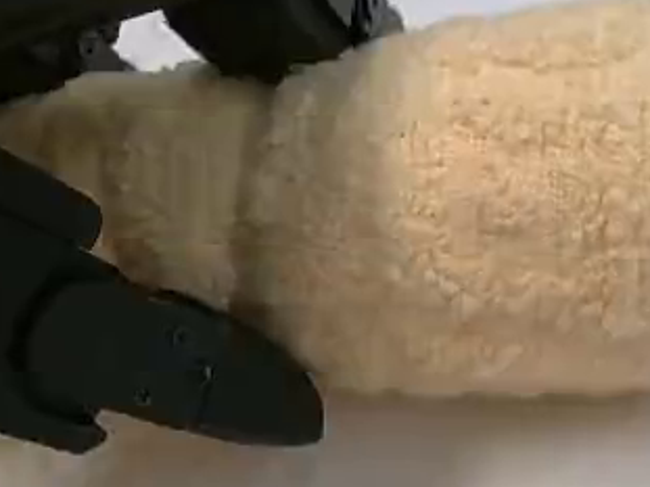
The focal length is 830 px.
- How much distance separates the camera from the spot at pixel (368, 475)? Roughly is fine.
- Maybe 15 centimetres.
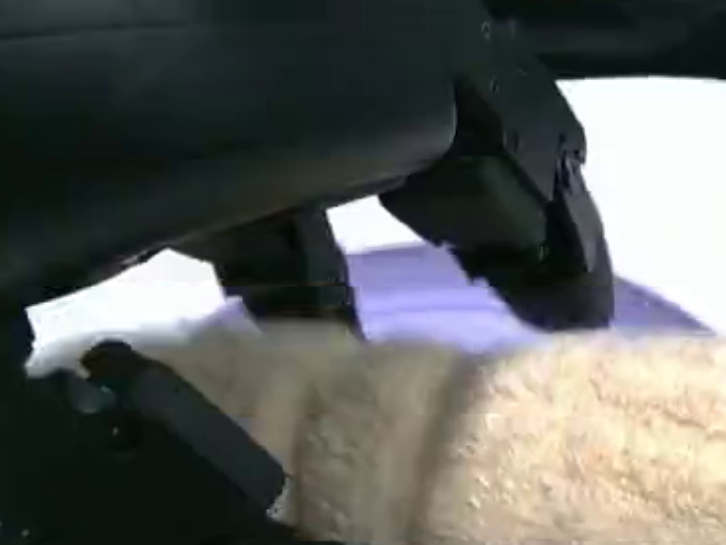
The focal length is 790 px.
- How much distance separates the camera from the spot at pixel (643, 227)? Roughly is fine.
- Maybe 33 centimetres.
